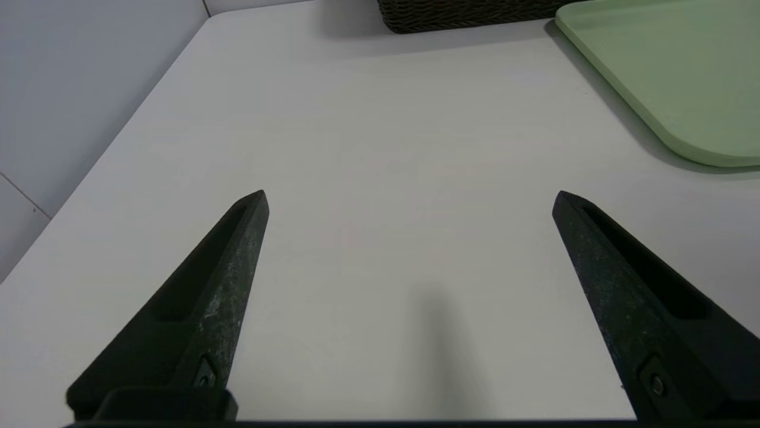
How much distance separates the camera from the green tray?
311 millimetres
